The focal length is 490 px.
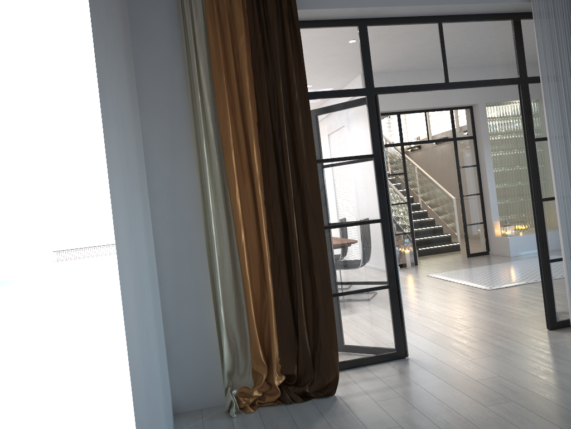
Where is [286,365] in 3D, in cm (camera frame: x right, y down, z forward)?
(1, 110, 334)

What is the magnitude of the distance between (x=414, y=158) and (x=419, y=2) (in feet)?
35.9

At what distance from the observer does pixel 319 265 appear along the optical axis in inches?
132

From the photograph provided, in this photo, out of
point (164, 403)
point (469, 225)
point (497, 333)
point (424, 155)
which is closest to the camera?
point (164, 403)

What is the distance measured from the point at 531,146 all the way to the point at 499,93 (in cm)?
522

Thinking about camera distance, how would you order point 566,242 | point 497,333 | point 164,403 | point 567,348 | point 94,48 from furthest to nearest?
point 497,333 > point 566,242 > point 567,348 > point 164,403 > point 94,48

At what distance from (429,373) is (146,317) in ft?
7.26

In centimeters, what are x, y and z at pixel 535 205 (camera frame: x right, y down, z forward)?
(211, 3, 418)

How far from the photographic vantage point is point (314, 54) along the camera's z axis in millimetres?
3832

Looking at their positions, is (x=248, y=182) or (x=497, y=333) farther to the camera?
(x=497, y=333)

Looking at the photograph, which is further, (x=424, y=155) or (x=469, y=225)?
(x=424, y=155)

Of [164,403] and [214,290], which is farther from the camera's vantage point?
[214,290]

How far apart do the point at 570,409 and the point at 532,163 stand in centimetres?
212

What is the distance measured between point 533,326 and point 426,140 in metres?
4.93

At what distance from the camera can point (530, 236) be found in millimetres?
8467

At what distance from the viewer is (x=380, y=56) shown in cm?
395

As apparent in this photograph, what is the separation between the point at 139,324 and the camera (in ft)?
6.18

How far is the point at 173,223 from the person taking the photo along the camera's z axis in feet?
11.0

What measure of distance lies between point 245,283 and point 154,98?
1.40m

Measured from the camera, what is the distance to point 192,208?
3391mm

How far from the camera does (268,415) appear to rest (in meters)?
3.12

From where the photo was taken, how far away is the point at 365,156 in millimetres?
3887

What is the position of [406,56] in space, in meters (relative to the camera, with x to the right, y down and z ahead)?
(0.97, -1.17, 3.99)
